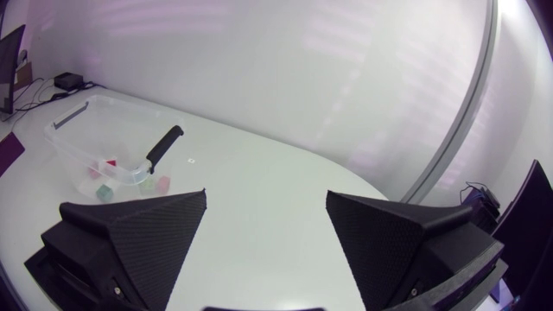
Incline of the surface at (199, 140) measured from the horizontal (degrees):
0
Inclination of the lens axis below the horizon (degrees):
32
